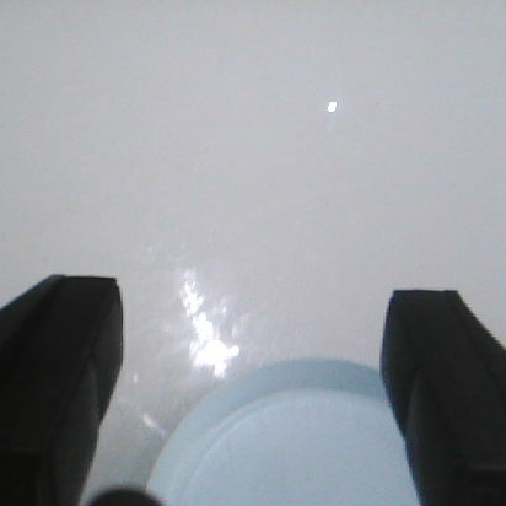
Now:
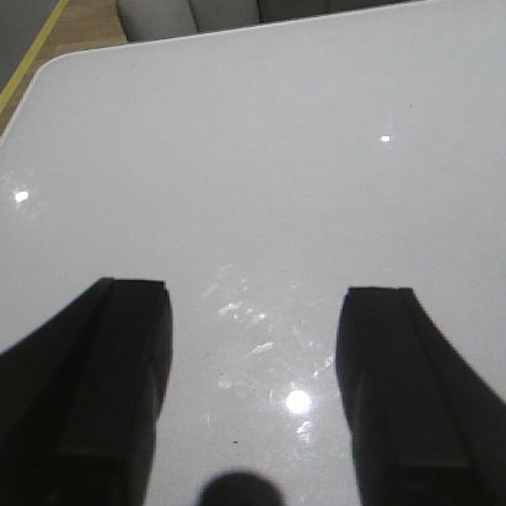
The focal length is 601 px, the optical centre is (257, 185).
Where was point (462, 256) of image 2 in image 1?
hidden
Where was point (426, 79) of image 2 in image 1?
[394, 77]
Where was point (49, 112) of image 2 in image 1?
out of view
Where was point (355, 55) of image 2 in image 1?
[319, 39]
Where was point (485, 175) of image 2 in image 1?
[449, 200]
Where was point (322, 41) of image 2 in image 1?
[284, 16]
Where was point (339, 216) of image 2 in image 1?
[283, 231]
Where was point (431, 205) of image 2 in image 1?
[387, 230]
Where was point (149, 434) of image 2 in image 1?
on the gripper
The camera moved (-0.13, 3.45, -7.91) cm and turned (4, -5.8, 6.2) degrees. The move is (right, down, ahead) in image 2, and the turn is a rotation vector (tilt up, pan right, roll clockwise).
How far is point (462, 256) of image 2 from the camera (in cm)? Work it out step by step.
In image 1: hidden, so can't triangulate
Depth by eye ≈ 47.3 cm
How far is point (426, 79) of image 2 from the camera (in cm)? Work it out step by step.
In image 1: (394, 77)
Lens distortion: small
Corrected for the turn = (394, 77) rotated by (-4, 5.8, -6.2) degrees = (447, 100)
Shift in x = 447 - 426 = 21 px
Pixels from centre = 447 - 257 = 190 px
Depth = (focal length × move right - pixels from centre × move ahead) / shift = (601 × (-0.13) - 190 × (-7.91)) / 21 = (-78.13 - (-1502.9)) / 21 = 1424.77 / 21 = 67.8 cm
